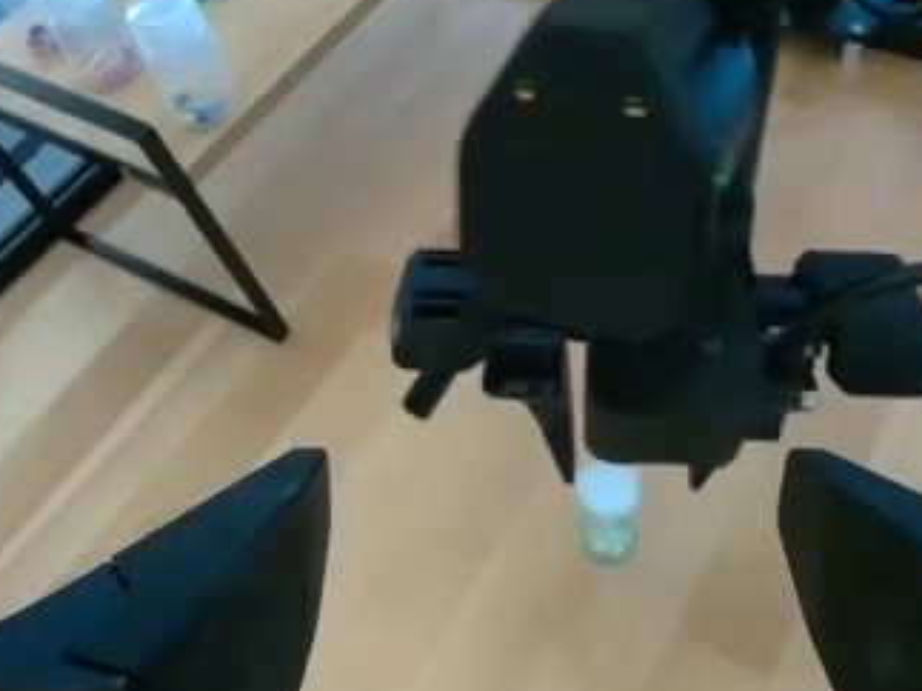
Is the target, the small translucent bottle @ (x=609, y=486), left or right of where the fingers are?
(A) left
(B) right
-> B
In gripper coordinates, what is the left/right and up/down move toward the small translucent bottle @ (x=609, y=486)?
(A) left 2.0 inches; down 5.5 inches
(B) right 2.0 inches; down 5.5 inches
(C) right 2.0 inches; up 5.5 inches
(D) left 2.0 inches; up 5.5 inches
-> B
